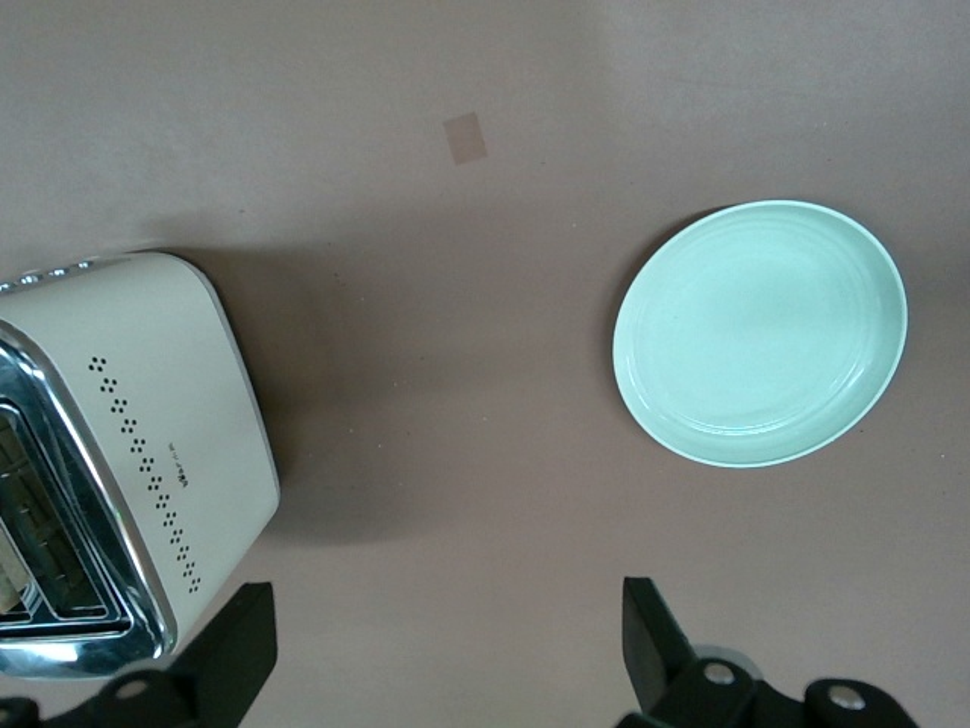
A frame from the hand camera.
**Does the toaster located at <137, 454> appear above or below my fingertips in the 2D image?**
In the 2D image, the toaster located at <137, 454> is above the fingertips.

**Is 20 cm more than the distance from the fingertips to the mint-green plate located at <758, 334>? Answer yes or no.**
No

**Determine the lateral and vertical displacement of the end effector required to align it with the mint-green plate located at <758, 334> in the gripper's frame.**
Move the gripper 20.5 cm right and 6.5 cm up.

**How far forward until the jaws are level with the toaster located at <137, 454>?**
Roughly 18.0 cm.

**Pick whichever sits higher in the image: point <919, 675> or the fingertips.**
The fingertips are higher in the image.

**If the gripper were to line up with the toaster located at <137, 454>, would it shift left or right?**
Left, as far as I can tell.

